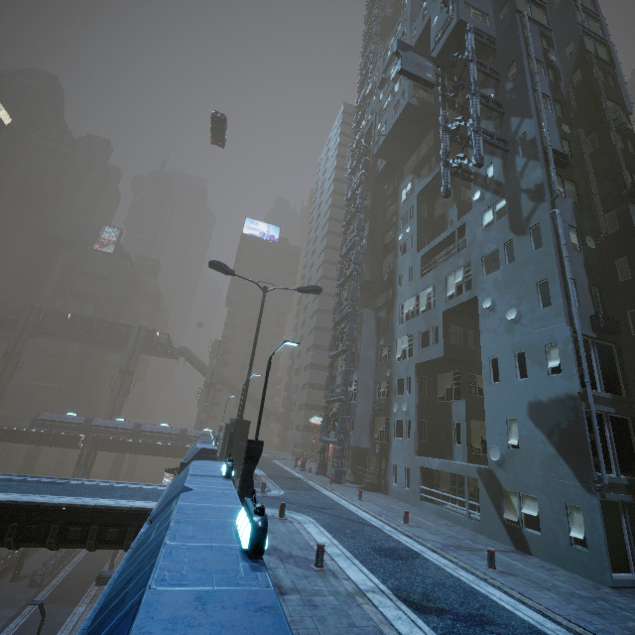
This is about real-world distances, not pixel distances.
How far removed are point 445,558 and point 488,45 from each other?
95.7 ft

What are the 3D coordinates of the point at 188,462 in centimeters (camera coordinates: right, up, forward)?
(-730, -820, 1791)

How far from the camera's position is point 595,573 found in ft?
34.0

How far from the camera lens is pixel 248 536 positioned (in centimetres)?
399

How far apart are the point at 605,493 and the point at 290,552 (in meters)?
10.9

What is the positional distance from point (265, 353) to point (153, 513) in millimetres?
70509

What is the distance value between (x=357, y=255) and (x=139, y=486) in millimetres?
25075

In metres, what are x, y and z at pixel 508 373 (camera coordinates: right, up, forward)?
(9.08, -2.66, 15.09)

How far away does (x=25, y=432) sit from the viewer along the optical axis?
3962 centimetres

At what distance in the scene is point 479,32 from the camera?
2120cm

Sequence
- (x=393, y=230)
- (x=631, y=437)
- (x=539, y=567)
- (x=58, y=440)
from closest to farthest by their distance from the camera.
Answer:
1. (x=539, y=567)
2. (x=631, y=437)
3. (x=393, y=230)
4. (x=58, y=440)

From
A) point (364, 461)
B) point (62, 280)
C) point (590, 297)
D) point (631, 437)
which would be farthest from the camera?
point (62, 280)

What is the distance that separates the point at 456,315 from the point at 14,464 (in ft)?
337

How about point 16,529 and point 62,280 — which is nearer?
point 16,529

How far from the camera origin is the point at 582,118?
20828 millimetres

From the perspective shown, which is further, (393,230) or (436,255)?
(393,230)

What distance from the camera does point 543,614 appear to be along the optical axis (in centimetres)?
787

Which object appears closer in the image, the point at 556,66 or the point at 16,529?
the point at 16,529

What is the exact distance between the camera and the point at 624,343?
16.0 m

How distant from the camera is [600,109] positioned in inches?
784

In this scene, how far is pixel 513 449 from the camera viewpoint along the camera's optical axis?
14.0 m

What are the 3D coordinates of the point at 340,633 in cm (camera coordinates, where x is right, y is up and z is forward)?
(45, -603, 606)

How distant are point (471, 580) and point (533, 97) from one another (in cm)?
2290
